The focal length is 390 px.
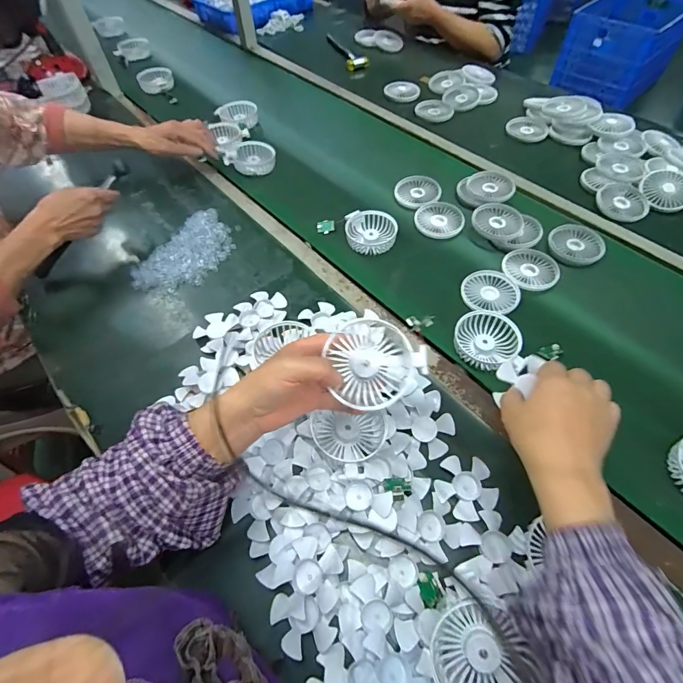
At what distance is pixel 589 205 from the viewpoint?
751mm

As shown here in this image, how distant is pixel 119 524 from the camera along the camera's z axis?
0.343 m

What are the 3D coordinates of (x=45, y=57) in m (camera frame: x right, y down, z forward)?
(-0.877, -0.839, 1.157)

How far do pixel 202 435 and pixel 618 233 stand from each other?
0.766 meters

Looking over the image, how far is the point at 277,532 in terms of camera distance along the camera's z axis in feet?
1.424

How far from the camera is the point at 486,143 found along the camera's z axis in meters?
0.889

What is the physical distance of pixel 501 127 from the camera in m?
0.916

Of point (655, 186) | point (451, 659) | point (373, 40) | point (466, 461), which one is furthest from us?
point (373, 40)

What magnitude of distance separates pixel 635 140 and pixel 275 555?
1056 millimetres

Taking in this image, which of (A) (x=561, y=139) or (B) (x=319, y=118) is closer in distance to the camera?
(A) (x=561, y=139)

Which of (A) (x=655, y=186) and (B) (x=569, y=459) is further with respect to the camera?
(A) (x=655, y=186)

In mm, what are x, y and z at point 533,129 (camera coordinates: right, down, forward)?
(446, -492, 910)

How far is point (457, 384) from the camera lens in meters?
0.544

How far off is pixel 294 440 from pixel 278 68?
1.207 m

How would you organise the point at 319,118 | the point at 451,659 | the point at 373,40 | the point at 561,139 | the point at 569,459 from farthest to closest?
the point at 373,40
the point at 319,118
the point at 561,139
the point at 451,659
the point at 569,459

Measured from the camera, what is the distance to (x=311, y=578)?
0.405 m

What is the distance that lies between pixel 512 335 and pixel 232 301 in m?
0.431

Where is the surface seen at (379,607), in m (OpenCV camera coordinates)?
(0.039, 0.271, 0.399)

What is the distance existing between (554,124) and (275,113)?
2.291 feet

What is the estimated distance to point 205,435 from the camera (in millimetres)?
357

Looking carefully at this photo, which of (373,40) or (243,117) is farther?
(373,40)

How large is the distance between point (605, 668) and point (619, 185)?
82.4 centimetres

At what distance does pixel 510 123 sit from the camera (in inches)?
36.48
